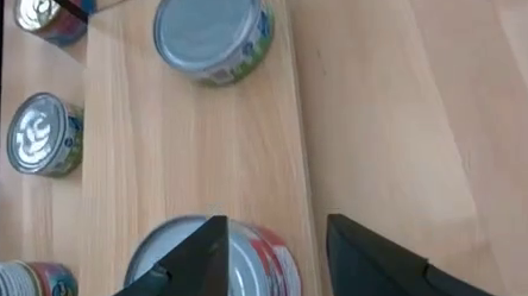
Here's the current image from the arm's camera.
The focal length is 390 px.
From the tips of the fingers, how far forward along the approach axis is the lid at (208, 12)?
[A] 41 centimetres [B] 20 centimetres
-> B
Looking at the gripper, is the lid at (208, 12) off to its left or its right?
[A] left [B] right
-> A
Which way in the onboard image, up or down, gets the tool pointing at the lid at (208, 12)?
[A] down [B] up
-> B
